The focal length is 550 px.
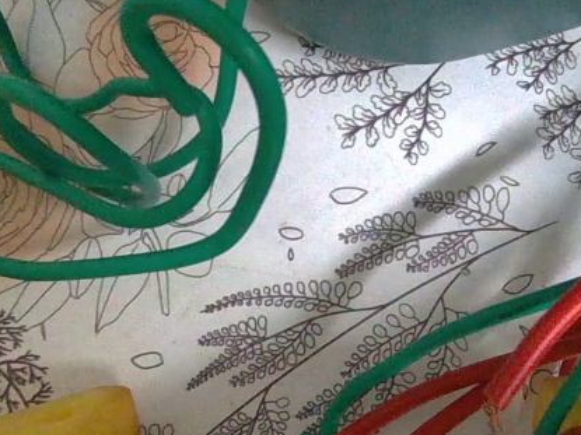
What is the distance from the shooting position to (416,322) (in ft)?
0.331

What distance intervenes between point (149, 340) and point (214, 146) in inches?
1.75

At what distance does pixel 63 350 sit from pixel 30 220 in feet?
0.081

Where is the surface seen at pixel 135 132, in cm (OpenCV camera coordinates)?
(-3.0, -1.6, 10.7)

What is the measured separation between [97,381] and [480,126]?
87 mm

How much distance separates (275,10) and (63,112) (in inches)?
1.70

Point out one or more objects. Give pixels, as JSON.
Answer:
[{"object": "green cable", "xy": [83, 154]}]

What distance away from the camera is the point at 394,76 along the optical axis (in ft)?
0.355

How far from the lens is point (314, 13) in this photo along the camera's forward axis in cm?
8.5

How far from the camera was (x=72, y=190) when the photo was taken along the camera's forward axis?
0.087 m

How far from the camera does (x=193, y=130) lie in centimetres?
10.7

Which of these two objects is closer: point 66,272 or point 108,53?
point 66,272

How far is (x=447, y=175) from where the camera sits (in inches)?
4.14

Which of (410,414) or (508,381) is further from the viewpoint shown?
(410,414)

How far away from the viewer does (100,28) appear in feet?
0.360

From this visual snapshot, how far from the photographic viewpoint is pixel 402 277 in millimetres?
102

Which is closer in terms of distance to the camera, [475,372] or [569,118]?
[475,372]

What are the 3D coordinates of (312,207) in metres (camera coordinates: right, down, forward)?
(0.004, -0.002, 0.104)
